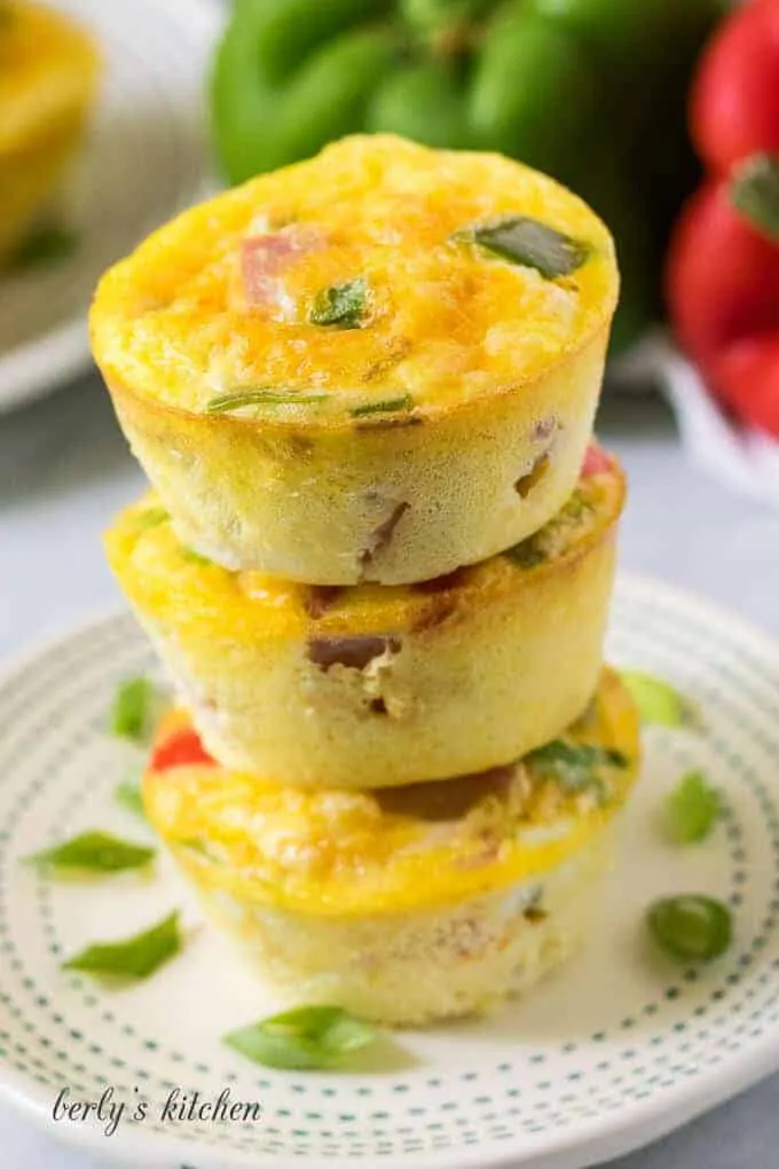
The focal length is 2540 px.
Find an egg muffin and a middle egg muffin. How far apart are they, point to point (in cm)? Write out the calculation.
Egg muffin: pixel (362, 360), depth ~ 32.6 cm
Middle egg muffin: pixel (383, 651), depth ~ 34.3 cm
Gap in the image plane ~ 3.8 cm
Depth gap = 34.3 - 32.6 = 1.7 cm
Total distance = sqrt(gap in the image plane**2 + depth gap**2) = sqrt(3.8**2 + 1.7**2) = 4.2 cm
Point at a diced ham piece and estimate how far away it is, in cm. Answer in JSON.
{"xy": [275, 261], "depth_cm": 34.3}
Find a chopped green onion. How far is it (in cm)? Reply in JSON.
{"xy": [303, 1037], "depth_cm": 36.0}
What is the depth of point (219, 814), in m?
0.367
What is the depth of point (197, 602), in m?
0.347
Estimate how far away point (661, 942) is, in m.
0.375
